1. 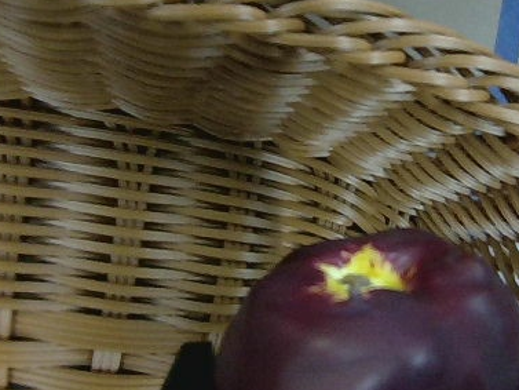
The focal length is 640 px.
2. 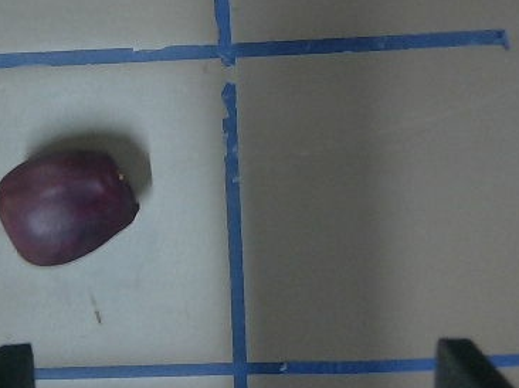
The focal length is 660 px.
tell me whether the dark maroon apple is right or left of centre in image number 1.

right

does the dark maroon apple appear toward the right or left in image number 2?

left

